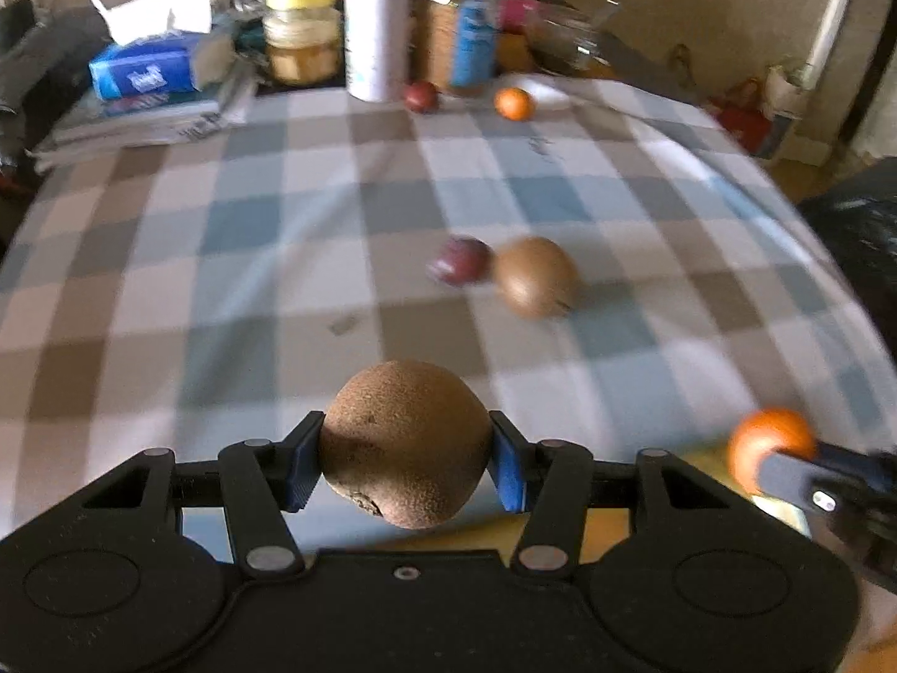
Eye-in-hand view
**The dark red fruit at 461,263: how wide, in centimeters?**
3.2 cm

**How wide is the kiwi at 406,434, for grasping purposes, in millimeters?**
48 mm

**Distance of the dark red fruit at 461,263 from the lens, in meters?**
0.297 m

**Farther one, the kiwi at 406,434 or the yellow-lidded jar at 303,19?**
The yellow-lidded jar

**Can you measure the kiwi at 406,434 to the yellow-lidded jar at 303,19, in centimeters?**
49.1 cm

